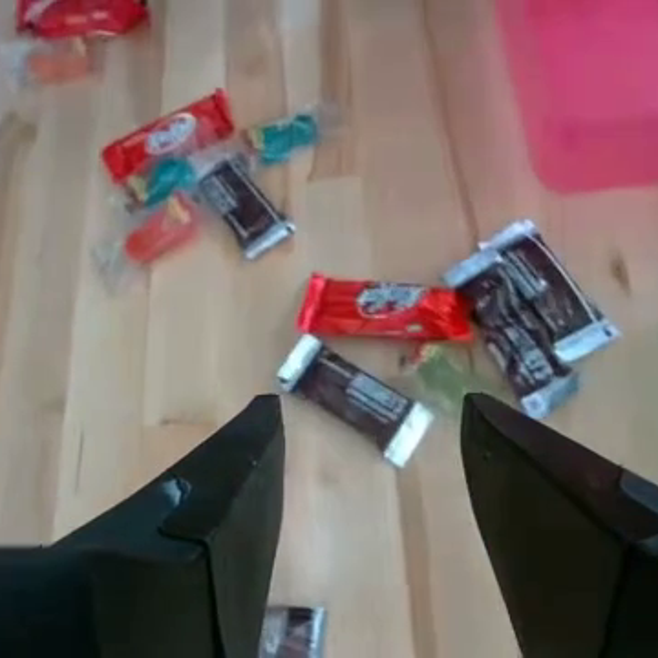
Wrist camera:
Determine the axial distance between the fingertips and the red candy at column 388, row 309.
190 mm.
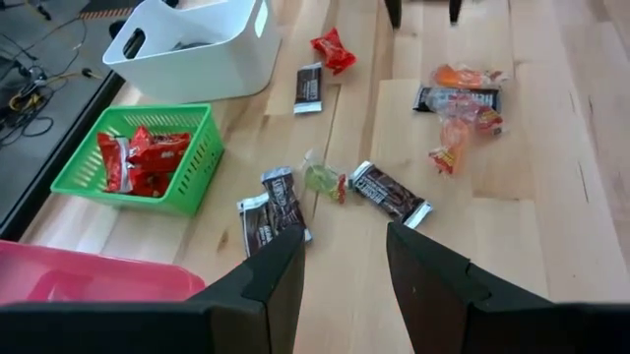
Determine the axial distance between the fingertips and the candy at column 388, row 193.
155 mm.
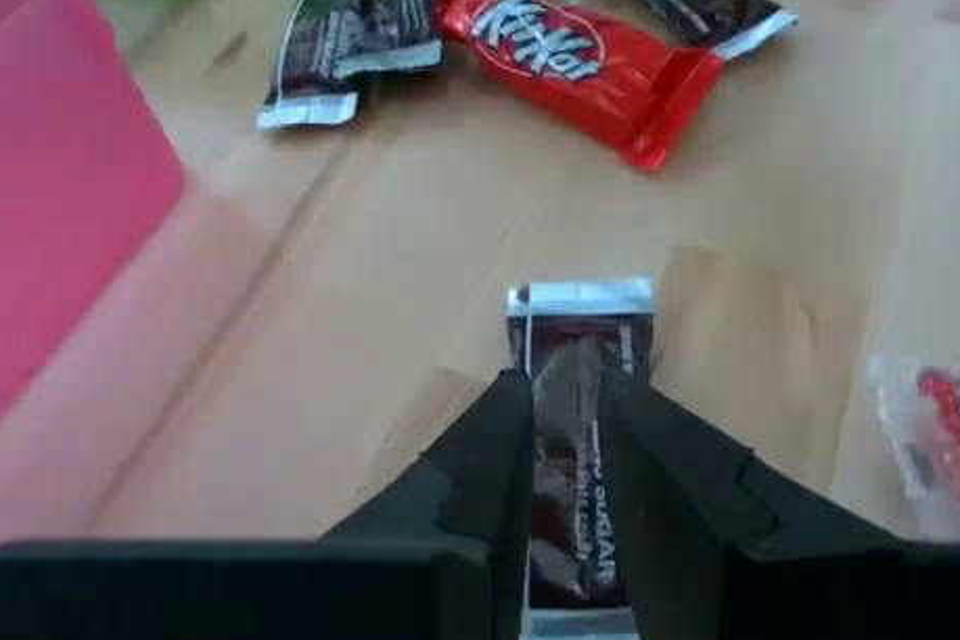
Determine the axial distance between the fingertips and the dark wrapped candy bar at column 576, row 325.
35 mm.
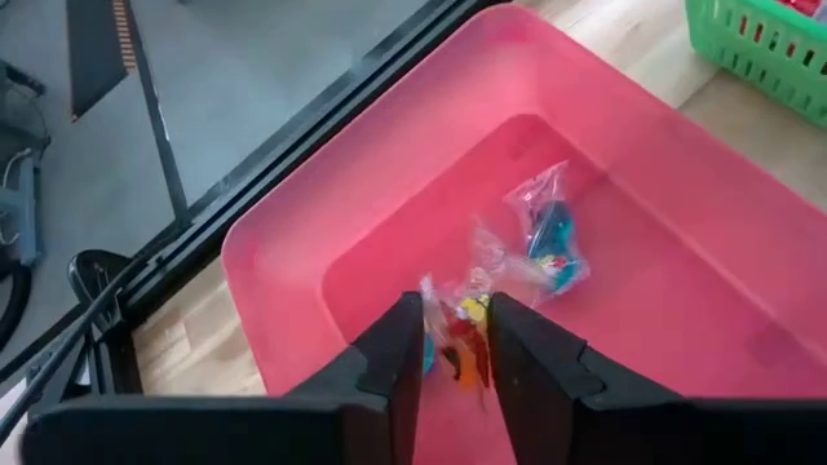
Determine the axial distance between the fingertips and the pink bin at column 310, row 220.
121 mm.
